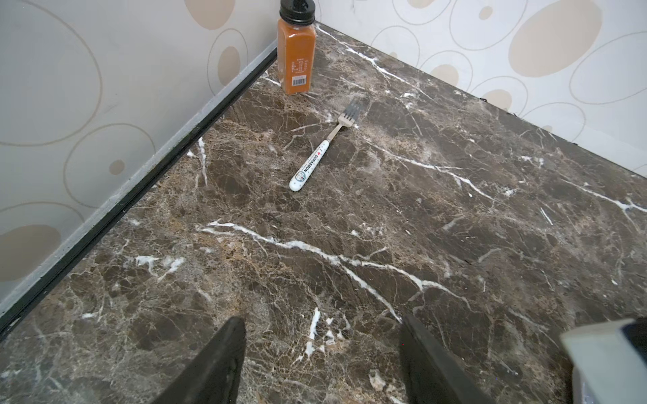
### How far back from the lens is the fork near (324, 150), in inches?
11.8 inches

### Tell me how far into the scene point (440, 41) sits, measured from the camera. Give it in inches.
16.8 inches

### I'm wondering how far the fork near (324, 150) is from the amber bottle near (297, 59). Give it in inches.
4.8 inches

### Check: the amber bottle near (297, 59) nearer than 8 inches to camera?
no

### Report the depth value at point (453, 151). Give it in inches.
14.1 inches

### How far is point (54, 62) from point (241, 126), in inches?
6.6 inches

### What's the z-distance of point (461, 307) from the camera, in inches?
10.0 inches

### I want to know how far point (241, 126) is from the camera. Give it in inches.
12.3 inches

